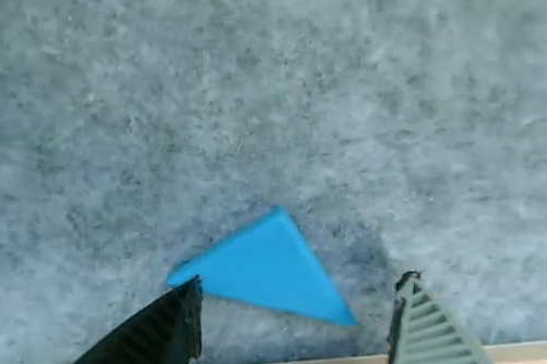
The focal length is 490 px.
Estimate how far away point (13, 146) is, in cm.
11.8
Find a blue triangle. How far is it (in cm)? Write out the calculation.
Location: (255, 269)
Endpoints: (260, 305), (281, 210)
Size in the image = √((281 − 260)² + (305 − 210)²) = 97 px
True size ≈ 2.4 cm
Depth = focal length × true size / size in the image = 490 × 2.4 / 97 = 12.1 cm
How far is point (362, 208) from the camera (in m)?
0.12
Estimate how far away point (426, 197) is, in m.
0.12
